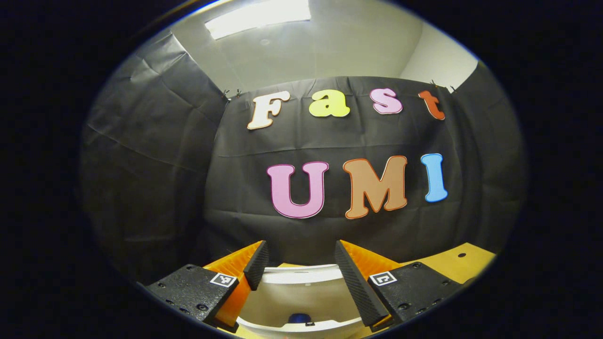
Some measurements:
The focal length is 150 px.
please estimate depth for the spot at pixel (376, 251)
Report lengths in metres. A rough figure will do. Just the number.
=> 0.56
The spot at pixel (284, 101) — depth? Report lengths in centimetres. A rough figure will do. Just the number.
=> 79
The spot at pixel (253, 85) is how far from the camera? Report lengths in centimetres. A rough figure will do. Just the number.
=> 171
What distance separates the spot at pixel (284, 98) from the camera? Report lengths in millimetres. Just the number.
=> 794
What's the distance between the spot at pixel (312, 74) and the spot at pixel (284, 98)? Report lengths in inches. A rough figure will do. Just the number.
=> 50
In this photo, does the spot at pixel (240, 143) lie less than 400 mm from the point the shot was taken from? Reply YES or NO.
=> NO
